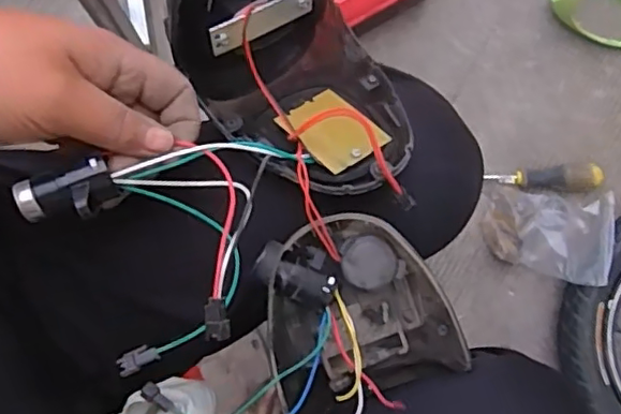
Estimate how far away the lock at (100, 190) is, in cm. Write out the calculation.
Edges: (13, 196), (294, 154)
True size ≈ 14.1 cm
Size in pixels = √((294 - 13)² + (196 - 154)²) = 284 px
Focal length ≈ 630 px
Depth = focal length × true size / size in pixels = 630 × 14.1 / 284 = 31.3 cm
